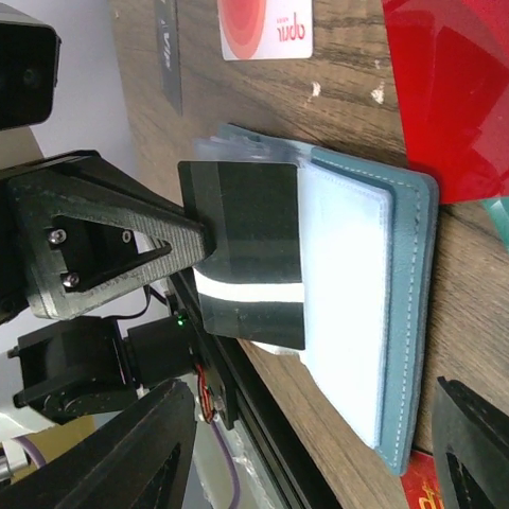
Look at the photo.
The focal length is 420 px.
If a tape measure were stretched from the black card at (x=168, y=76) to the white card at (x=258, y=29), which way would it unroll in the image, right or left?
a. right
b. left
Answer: a. right
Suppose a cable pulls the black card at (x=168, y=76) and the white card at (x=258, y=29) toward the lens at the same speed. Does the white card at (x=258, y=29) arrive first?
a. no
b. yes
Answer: b. yes
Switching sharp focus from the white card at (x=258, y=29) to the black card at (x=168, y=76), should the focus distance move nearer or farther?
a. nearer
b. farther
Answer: b. farther
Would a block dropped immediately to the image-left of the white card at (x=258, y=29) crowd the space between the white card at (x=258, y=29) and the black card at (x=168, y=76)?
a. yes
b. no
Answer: a. yes
